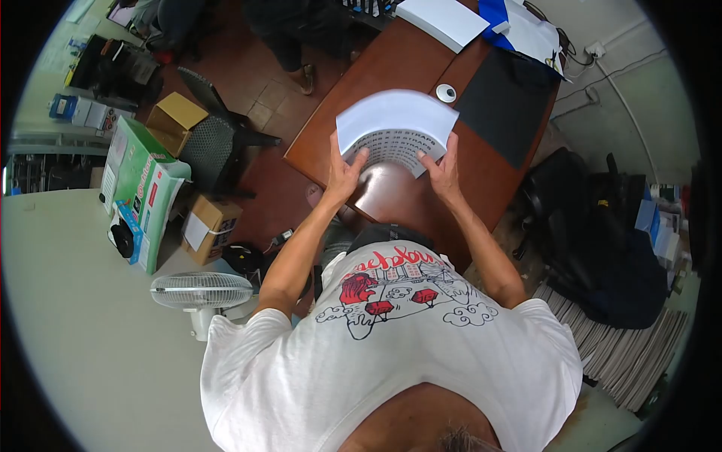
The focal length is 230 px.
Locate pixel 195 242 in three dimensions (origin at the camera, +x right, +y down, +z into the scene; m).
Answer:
(-1.077, 0.161, 1.303)

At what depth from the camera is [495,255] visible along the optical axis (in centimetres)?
39.3

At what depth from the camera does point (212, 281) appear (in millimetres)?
822

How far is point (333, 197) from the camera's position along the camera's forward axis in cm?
44.2

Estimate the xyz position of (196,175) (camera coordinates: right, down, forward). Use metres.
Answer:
(-0.893, -0.250, 1.084)

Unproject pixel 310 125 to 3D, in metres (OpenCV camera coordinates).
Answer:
(-0.133, -0.296, 0.679)

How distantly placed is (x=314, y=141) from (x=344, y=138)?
337mm

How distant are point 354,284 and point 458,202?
26.4 cm

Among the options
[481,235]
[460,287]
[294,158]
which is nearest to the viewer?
[460,287]

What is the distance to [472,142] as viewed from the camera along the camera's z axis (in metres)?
0.631

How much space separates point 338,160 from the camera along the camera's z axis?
42.7 centimetres

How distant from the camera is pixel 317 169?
675 millimetres

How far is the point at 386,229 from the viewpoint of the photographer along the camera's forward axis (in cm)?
58.7

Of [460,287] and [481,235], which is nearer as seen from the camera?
[460,287]

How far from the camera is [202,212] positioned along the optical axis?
125.6 cm

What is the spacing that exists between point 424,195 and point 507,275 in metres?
0.363

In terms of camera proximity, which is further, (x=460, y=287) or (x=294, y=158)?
(x=294, y=158)

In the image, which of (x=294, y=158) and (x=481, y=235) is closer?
(x=481, y=235)

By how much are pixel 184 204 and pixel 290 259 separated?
1.277 metres

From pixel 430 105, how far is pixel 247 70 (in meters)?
1.683

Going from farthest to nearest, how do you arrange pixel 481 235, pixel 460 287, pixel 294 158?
1. pixel 294 158
2. pixel 481 235
3. pixel 460 287

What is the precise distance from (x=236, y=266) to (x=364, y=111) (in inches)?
56.51

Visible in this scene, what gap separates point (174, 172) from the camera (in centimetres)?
82.4
